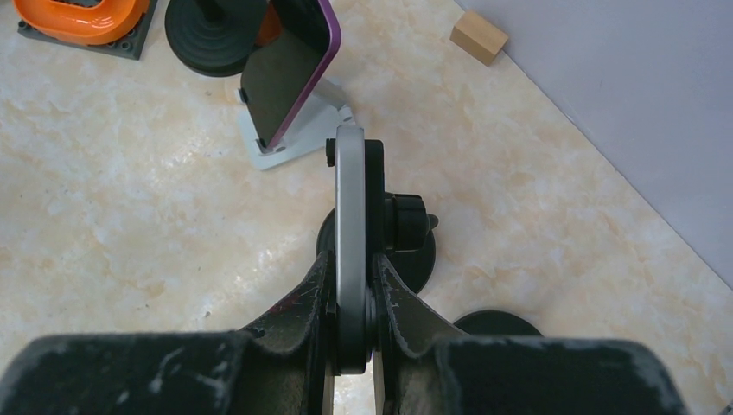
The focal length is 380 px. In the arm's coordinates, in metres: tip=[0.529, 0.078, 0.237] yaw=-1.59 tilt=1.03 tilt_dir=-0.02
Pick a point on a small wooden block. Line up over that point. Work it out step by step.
Small wooden block: pixel (480, 38)
Going straight down, the gripper lands at: (356, 261)
Error right in the picture ≈ 0.118 m
Error up in the picture ≈ 0.222 m
Picture right, in the arm's axes = (cos(yaw), sin(yaw)) = (cos(-1.59), sin(-1.59)) = (-0.019, -1.000)
Picture up, in the arm's axes = (-sin(yaw), cos(yaw)) = (1.000, -0.019)
Move = error right · picture right + error up · picture up = 0.118 · (-0.019, -1.000) + 0.222 · (1.000, -0.019) = (0.220, -0.122) m
New position = tip + move = (0.529, 0.078) + (0.220, -0.122) = (0.749, -0.044) m
Distance to move = √(0.220² + (-0.122)²) = 0.252 m
Lined up before moving (within 0.02 m)? 0.252 ≥ 0.02, so no
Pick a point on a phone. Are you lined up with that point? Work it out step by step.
Phone: pixel (286, 65)
Going straight down, the gripper lands at: (356, 261)
Error right in the picture ≈ -0.052 m
Error up in the picture ≈ 0.138 m
Picture right, in the arm's axes = (cos(yaw), sin(yaw)) = (cos(-1.59), sin(-1.59)) = (-0.019, -1.000)
Picture up, in the arm's axes = (-sin(yaw), cos(yaw)) = (1.000, -0.019)
Move = error right · picture right + error up · picture up = -0.052 · (-0.019, -1.000) + 0.138 · (1.000, -0.019) = (0.139, 0.049) m
New position = tip + move = (0.529, 0.078) + (0.139, 0.049) = (0.668, 0.127) m
Distance to move = √(0.139² + 0.049²) = 0.147 m
Lined up (within 0.02 m)? 0.147 ≥ 0.02, so no
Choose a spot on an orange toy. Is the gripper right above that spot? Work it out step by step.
Orange toy: pixel (98, 25)
Going straight down, the gripper lands at: (356, 261)
Error right in the picture ≈ -0.264 m
Error up in the picture ≈ 0.237 m
Picture right, in the arm's axes = (cos(yaw), sin(yaw)) = (cos(-1.59), sin(-1.59)) = (-0.019, -1.000)
Picture up, in the arm's axes = (-sin(yaw), cos(yaw)) = (1.000, -0.019)
Move = error right · picture right + error up · picture up = -0.264 · (-0.019, -1.000) + 0.237 · (1.000, -0.019) = (0.242, 0.259) m
New position = tip + move = (0.529, 0.078) + (0.242, 0.259) = (0.771, 0.337) m
Distance to move = √(0.242² + 0.259²) = 0.354 m
Lined up (within 0.02 m)? 0.354 ≥ 0.02, so no
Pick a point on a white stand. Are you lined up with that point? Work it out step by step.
White stand: pixel (324, 112)
Going straight down, the gripper lands at: (356, 261)
Error right in the picture ≈ -0.035 m
Error up in the picture ≈ 0.151 m
Picture right, in the arm's axes = (cos(yaw), sin(yaw)) = (cos(-1.59), sin(-1.59)) = (-0.019, -1.000)
Picture up, in the arm's axes = (-sin(yaw), cos(yaw)) = (1.000, -0.019)
Move = error right · picture right + error up · picture up = -0.035 · (-0.019, -1.000) + 0.151 · (1.000, -0.019) = (0.152, 0.032) m
New position = tip + move = (0.529, 0.078) + (0.152, 0.032) = (0.681, 0.110) m
Distance to move = √(0.152² + 0.032²) = 0.155 m
Lined up (within 0.02 m)? 0.155 ≥ 0.02, so no
